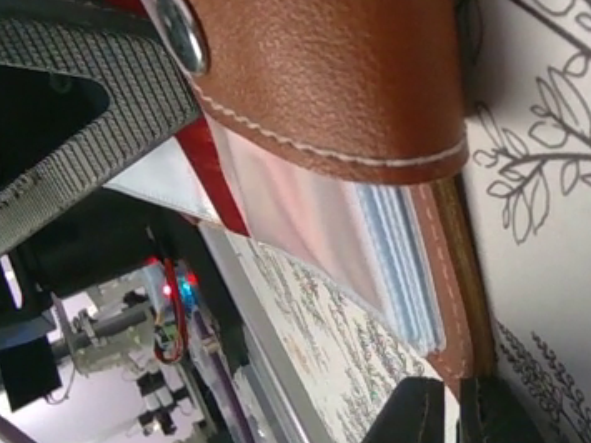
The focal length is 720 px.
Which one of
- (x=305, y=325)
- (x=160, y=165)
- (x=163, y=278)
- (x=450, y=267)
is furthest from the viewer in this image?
(x=163, y=278)

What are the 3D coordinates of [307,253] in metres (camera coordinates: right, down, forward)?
(0.002, 0.005, 0.109)

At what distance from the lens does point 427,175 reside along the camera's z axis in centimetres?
6.9

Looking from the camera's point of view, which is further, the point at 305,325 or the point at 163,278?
the point at 163,278

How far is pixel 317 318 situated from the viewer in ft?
0.62

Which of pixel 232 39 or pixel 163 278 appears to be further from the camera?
pixel 163 278

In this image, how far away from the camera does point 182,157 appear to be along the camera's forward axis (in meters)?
0.14

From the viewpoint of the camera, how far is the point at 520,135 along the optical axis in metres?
0.07

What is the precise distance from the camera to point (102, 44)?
118 millimetres

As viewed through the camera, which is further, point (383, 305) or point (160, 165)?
point (160, 165)

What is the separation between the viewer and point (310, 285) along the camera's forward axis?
0.586 feet

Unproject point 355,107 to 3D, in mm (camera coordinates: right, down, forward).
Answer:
(6, -10, 65)

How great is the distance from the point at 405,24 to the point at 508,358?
0.05m

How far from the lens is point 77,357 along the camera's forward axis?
3498 millimetres

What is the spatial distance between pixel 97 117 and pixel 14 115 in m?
0.04

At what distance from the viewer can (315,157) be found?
0.07 m

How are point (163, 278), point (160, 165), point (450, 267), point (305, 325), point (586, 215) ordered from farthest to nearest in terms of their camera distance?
point (163, 278)
point (305, 325)
point (160, 165)
point (450, 267)
point (586, 215)

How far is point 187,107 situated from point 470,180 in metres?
0.06

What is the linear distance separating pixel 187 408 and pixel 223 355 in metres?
3.55

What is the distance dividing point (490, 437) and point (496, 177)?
0.03 metres

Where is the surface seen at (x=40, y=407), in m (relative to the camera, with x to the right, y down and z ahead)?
(-1.152, 0.856, 3.744)

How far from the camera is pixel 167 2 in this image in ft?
0.26

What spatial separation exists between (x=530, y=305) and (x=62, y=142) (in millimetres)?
87
